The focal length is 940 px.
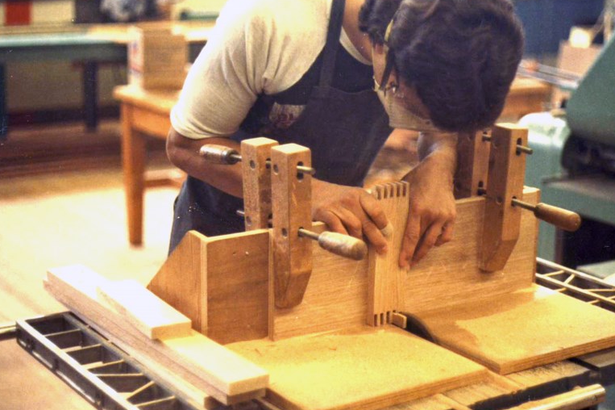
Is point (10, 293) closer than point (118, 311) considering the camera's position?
No

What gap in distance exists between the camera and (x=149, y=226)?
4450 mm

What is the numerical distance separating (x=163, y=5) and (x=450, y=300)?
4.59 m

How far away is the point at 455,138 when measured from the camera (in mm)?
1550

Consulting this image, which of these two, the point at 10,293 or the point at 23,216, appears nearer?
the point at 10,293

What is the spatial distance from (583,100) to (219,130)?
1182 mm

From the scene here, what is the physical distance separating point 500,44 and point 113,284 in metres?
0.66

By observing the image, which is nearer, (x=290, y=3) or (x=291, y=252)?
(x=291, y=252)

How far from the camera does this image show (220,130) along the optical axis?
162 centimetres

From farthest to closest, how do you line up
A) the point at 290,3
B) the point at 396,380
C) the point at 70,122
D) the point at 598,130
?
the point at 70,122, the point at 598,130, the point at 290,3, the point at 396,380

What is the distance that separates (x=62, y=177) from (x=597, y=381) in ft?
14.3

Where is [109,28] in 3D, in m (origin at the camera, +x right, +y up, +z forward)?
(-1.13, 1.00, 5.39)

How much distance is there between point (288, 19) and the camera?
159cm

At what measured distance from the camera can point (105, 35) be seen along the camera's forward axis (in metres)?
5.11

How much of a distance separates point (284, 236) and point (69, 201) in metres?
3.76

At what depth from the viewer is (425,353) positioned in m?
1.31

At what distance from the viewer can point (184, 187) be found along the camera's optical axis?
186cm

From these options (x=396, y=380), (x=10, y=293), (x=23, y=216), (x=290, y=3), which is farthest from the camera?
(x=23, y=216)

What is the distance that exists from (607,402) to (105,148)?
419cm

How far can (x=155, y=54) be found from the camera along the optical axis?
3789 millimetres

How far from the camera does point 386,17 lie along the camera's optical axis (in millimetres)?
1450

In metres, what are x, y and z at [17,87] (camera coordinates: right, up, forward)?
(-1.95, 0.79, 6.37)

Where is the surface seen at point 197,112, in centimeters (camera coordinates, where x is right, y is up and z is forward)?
(-19, 16, 159)
